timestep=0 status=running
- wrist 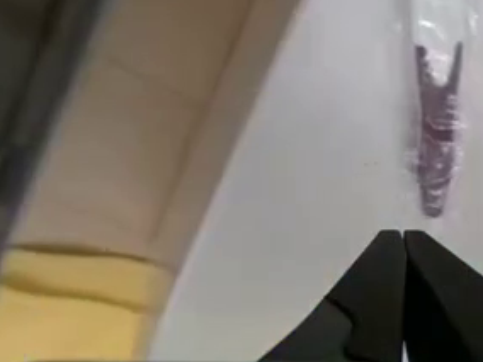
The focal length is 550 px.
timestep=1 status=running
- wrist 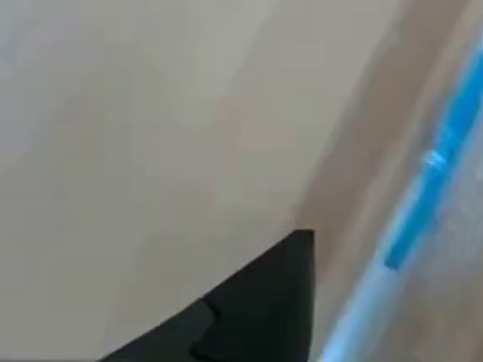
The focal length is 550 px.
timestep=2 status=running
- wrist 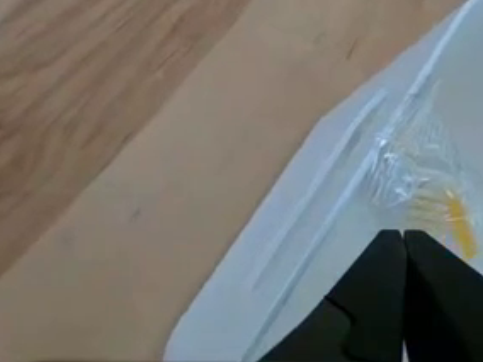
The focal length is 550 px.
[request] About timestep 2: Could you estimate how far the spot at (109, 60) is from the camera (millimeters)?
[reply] It's about 171 mm away.
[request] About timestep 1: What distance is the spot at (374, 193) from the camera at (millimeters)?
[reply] Looks like 134 mm.
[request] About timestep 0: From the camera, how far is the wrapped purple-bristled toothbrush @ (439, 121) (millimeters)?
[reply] I'd say 164 mm.
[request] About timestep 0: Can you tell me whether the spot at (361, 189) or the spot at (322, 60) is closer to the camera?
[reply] The spot at (322, 60).
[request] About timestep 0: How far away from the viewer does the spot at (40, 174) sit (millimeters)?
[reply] Maybe 164 mm.
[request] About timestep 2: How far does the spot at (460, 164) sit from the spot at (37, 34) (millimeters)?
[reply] Approximately 144 mm.
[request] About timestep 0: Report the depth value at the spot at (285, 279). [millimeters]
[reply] Depth: 193 mm.
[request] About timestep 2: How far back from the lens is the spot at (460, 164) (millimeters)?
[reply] Its depth is about 196 mm.
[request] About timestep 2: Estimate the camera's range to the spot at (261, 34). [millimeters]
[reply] 186 mm.
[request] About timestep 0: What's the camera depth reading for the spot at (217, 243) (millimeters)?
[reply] About 184 mm from the camera.
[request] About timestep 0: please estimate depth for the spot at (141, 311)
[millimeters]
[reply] Looks like 196 mm.
